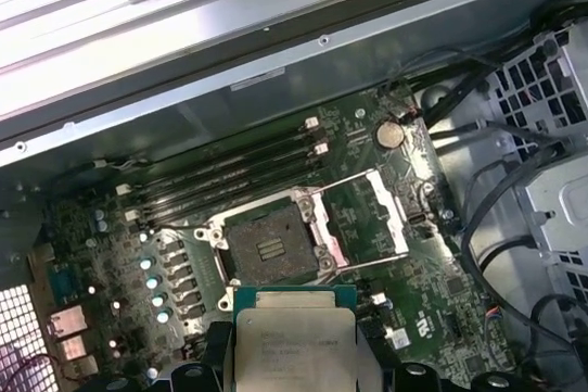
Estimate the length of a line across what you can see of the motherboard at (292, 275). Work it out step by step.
Real size ≈ 28.7 cm
Edges: (81, 342), (458, 224)
Size in pixels = sqrt((458 - 81)^2 + (342 - 224)^2) = 395 px
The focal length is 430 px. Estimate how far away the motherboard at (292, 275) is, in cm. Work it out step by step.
Depth = focal length * real size / size in pixels = 430 * 28.7 / 395 = 31.2 cm
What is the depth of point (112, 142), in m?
0.26
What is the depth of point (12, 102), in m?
0.36
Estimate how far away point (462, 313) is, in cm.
32.0
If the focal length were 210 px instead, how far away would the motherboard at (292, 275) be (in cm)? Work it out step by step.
Depth = focal length * real size / size in pixels = 210 * 28.7 / 395 = 15.3 cm
